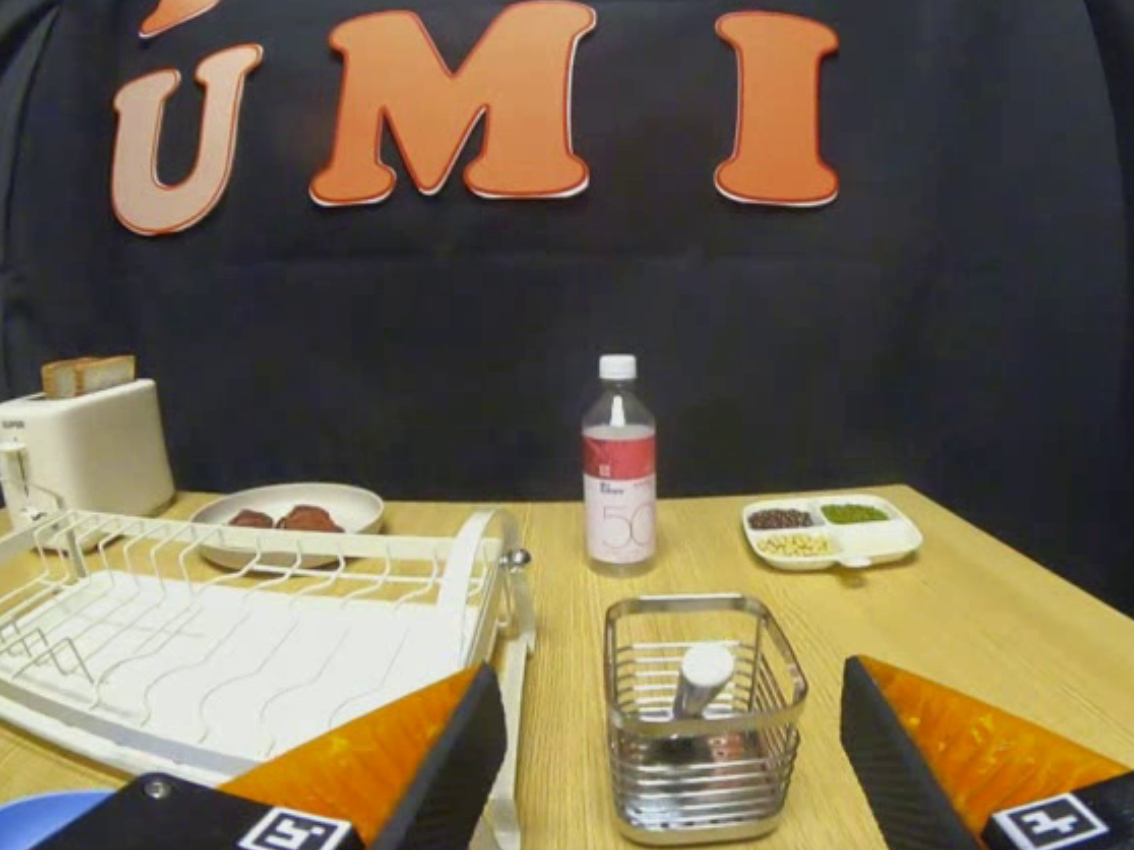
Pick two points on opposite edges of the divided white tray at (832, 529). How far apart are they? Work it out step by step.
True size ~ 15.0 cm
Edges: (744, 532), (919, 532)
Size in pixels = 919 - 744 = 175 px
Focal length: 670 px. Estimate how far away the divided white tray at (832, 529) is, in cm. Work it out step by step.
Depth = focal length * true size / size in pixels = 670 * 15.0 / 175 = 57.4 cm
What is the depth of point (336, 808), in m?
0.079
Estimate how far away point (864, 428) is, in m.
0.771
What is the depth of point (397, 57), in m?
0.671
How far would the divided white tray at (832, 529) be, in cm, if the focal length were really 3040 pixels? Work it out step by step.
Depth = focal length * true size / size in pixels = 3040 * 15.0 / 175 = 260.6 cm
